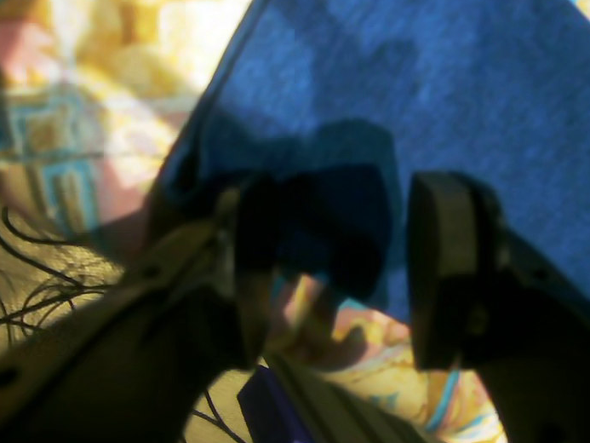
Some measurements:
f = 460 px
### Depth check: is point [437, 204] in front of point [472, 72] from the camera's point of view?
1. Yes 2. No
1.

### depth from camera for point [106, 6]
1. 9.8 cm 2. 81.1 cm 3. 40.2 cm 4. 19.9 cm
1.

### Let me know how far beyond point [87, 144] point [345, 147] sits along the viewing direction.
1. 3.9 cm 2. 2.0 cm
2.

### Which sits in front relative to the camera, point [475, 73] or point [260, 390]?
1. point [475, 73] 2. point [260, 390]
1.

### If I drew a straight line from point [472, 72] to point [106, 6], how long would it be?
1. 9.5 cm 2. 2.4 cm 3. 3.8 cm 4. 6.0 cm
1.

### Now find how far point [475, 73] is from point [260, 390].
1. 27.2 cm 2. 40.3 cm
2.

